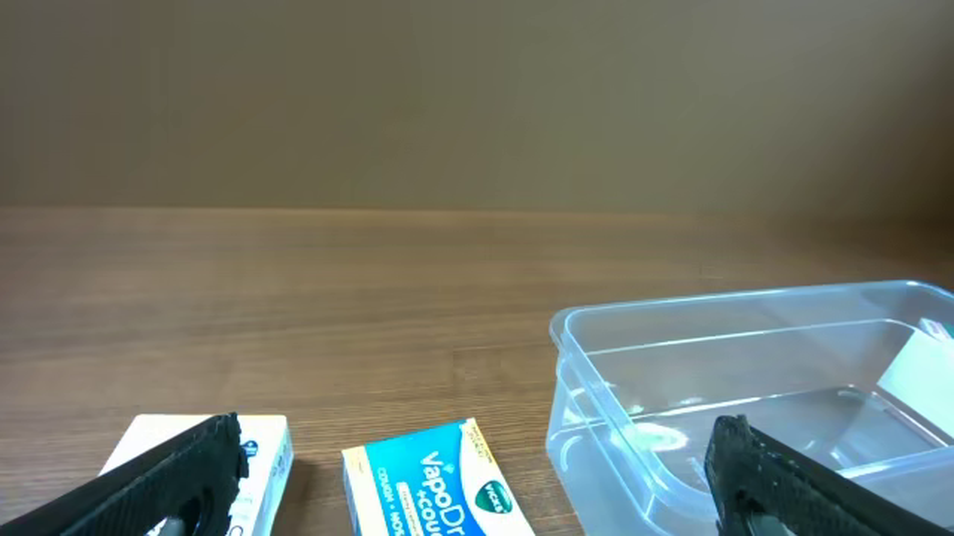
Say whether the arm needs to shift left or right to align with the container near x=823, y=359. right
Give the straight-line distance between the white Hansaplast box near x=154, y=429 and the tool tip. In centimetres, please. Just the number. 23.7
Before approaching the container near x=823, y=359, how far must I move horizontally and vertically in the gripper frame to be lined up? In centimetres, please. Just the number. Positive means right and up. [27.1, -15.7]
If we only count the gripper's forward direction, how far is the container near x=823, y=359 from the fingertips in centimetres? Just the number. 23.7
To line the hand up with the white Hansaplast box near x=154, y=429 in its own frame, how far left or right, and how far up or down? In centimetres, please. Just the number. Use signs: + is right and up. [-17.1, -11.5]
